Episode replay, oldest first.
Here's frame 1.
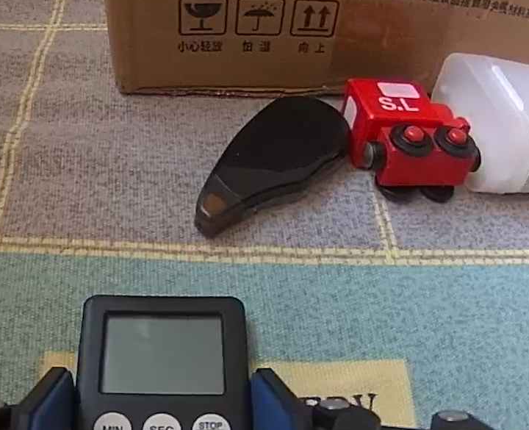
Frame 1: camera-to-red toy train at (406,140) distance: 210 mm
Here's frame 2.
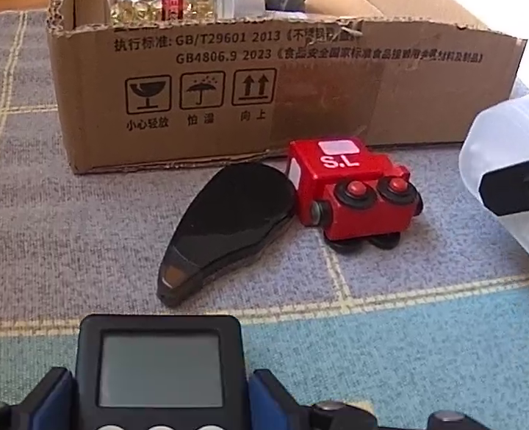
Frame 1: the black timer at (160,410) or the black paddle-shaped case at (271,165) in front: the black timer
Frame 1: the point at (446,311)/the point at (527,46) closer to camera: the point at (446,311)
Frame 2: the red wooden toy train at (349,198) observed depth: 227 mm
